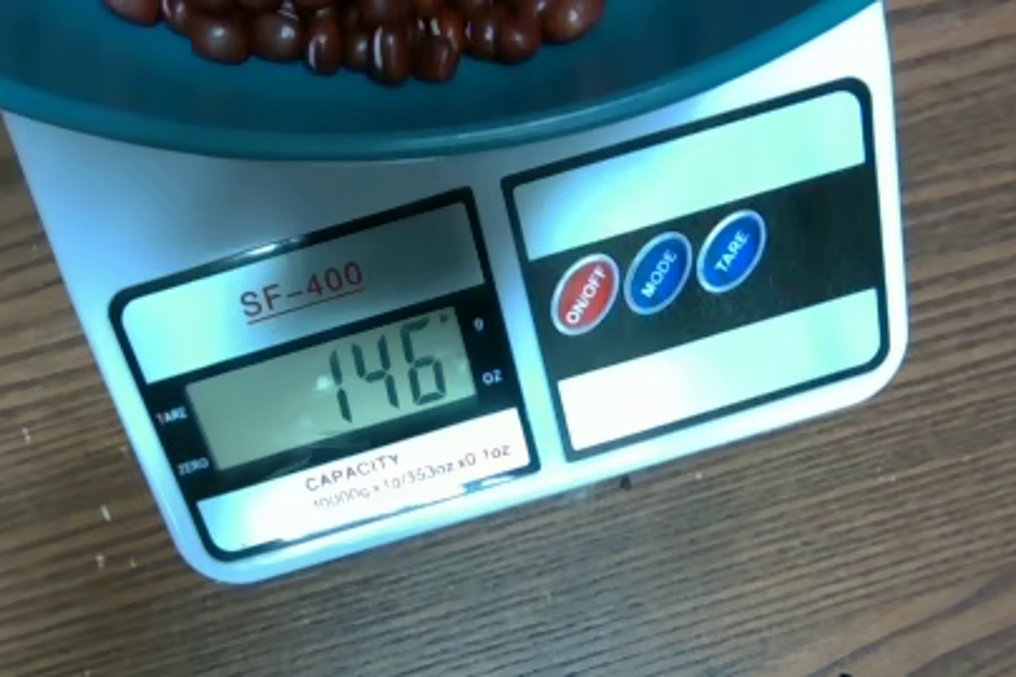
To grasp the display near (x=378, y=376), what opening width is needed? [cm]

Approximately 1.8 centimeters.

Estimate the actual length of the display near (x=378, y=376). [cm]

Looks like 5.2 centimeters.

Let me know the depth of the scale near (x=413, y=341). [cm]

Around 15.4 centimeters.

